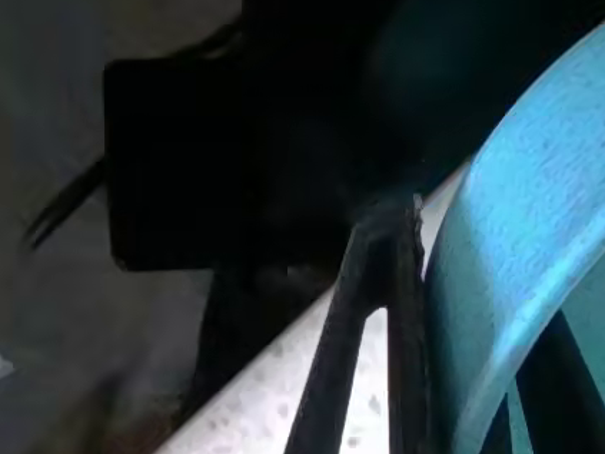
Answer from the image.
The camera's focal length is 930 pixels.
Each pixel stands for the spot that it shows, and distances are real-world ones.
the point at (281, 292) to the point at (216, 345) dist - 13 mm.
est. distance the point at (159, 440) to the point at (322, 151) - 54 mm.
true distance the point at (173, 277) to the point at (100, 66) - 32 mm.
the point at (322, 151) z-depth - 135 mm.
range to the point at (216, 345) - 144 mm.
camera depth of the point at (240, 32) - 128 mm.
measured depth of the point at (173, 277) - 139 mm.
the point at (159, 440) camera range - 149 mm.
